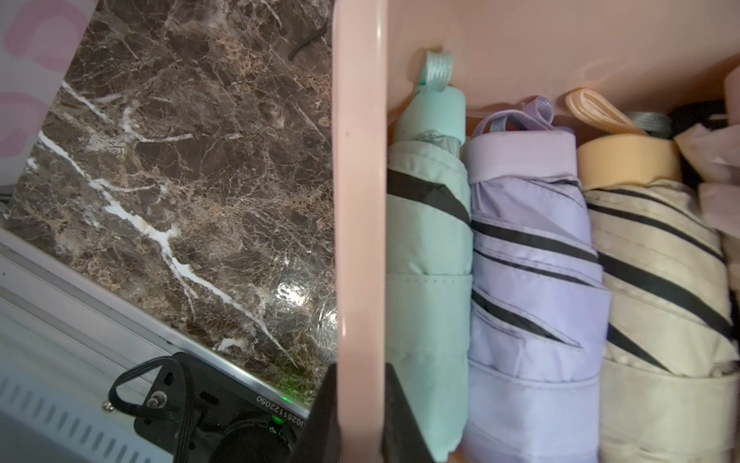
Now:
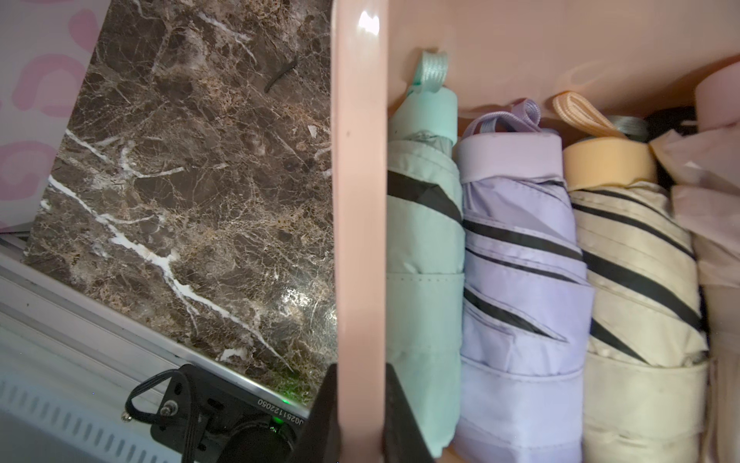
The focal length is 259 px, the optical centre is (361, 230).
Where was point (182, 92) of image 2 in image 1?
[196, 51]
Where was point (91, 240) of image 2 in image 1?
[81, 207]
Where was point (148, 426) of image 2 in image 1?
[132, 419]
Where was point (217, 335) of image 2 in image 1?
[216, 322]
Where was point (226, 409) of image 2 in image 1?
[220, 405]
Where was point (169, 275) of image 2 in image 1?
[167, 252]
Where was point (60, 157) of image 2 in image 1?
[54, 112]
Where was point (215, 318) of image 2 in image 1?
[215, 303]
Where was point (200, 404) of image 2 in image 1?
[193, 398]
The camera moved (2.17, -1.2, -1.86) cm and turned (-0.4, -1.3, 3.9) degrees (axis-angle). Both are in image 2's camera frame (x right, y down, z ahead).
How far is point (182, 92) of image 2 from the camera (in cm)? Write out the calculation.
In image 1: (196, 51)
Lens distortion: small, but non-square pixels can throw off triangulation
Depth ≈ 22.2 cm
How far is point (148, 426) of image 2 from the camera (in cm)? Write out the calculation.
In image 1: (132, 419)
Lens distortion: small, but non-square pixels can throw off triangulation
Depth ≈ 22.2 cm
